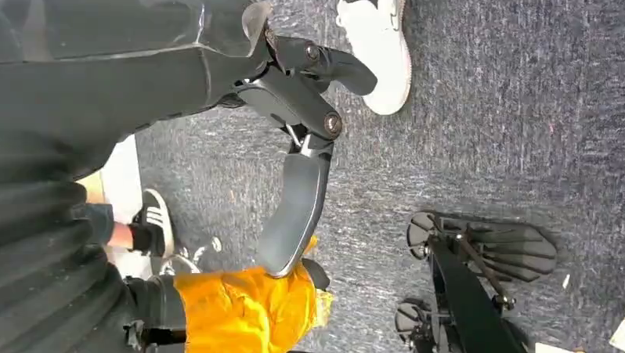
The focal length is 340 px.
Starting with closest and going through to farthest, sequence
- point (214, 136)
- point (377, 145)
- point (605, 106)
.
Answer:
1. point (605, 106)
2. point (377, 145)
3. point (214, 136)

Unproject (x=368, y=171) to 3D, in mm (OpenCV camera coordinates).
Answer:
(107, -9, 643)

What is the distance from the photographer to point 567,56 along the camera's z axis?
43.5 centimetres

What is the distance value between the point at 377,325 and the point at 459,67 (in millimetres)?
532

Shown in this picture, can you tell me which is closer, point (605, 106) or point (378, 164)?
point (605, 106)

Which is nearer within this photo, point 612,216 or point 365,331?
point 612,216

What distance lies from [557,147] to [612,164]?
2.59 inches

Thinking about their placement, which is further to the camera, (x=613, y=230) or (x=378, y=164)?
(x=378, y=164)

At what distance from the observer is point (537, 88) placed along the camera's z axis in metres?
0.459

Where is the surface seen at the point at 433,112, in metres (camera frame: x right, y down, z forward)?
(0.199, -0.106, 0.550)

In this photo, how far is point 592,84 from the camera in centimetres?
42.5

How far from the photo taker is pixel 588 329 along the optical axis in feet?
1.572

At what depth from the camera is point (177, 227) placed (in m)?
1.082

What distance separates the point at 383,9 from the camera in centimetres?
47.3

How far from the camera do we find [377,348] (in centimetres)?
72.5

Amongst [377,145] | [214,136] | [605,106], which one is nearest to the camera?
[605,106]

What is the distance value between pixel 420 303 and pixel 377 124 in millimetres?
353

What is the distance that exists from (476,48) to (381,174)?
0.258 m

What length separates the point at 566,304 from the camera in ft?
1.608

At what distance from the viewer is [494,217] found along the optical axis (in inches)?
20.59

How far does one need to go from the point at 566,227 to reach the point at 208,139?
2.585ft

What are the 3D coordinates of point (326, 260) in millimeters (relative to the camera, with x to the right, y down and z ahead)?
(31, 188, 753)

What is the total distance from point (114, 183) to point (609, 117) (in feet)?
4.468
